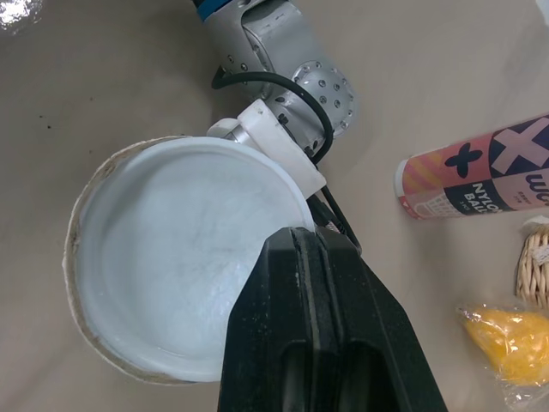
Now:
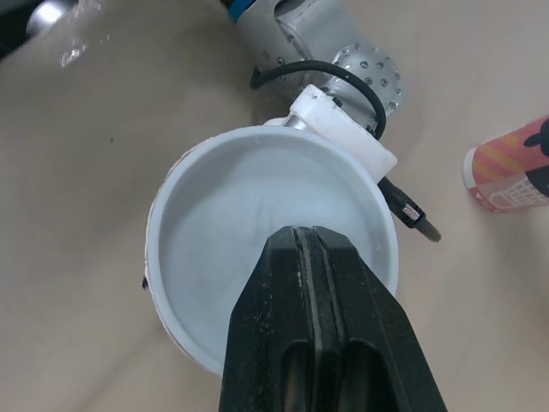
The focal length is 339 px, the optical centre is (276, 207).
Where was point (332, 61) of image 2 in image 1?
[292, 75]
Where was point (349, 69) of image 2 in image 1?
[307, 85]
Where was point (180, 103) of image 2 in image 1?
[140, 93]
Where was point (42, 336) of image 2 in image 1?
out of view
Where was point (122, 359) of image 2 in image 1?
[68, 343]
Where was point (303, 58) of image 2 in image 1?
[265, 69]
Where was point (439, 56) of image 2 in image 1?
[385, 74]
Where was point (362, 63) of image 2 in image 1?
[320, 82]
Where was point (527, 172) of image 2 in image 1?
[445, 188]
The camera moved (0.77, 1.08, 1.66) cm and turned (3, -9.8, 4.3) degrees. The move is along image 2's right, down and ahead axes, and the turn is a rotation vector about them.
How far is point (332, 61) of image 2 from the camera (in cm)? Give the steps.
In image 1: (292, 75)
Lens distortion: small
Corrected for the turn = (292, 75) rotated by (-3, 9.8, -4.3) degrees = (341, 90)
Shift in y = 90 - 61 = 29 px
Pixels from centre = 90 - 207 = -117 px
Depth = (focal length * move down - pixels from centre * move ahead) / shift = (339 * 1.08 - (-117) * 1.66) / 29 = (366.12 - (-194.22)) / 29 = 560.34 / 29 = 19.3 cm
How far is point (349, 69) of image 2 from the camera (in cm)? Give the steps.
In image 1: (307, 85)
Lens distortion: small
Corrected for the turn = (307, 85) rotated by (-3, 9.8, -4.3) degrees = (357, 97)
Shift in y = 97 - 69 = 28 px
Pixels from centre = 97 - 207 = -110 px
Depth = (focal length * move down - pixels from centre * move ahead) / shift = (339 * 1.08 - (-110) * 1.66) / 28 = (366.12 - (-182.6)) / 28 = 548.72 / 28 = 19.6 cm
